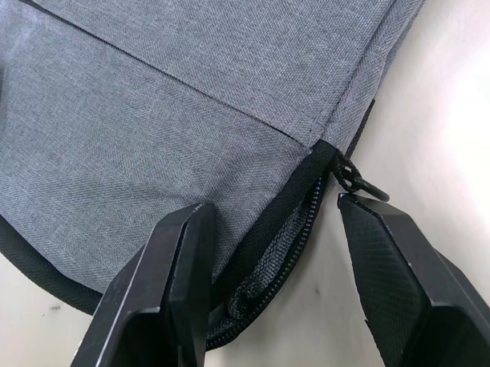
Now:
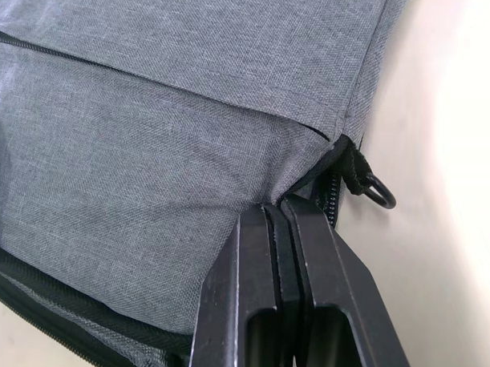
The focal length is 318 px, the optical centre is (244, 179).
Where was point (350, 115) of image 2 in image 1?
moved
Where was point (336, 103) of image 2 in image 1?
moved
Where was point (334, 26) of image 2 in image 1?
moved
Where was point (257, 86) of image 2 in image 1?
moved
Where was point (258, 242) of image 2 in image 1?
on the gripper
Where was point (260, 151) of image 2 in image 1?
moved
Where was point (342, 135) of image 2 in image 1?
moved
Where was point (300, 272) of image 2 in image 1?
on the gripper
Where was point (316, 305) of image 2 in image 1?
on the gripper
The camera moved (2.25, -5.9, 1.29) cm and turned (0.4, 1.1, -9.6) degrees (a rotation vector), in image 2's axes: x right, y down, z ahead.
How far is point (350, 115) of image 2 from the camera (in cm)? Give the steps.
Same point in image 1: it moved, so can't triangulate
Estimated depth ≈ 9.0 cm
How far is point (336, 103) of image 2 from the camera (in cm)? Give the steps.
Same point in image 1: it moved, so can't triangulate
Estimated depth ≈ 9.0 cm
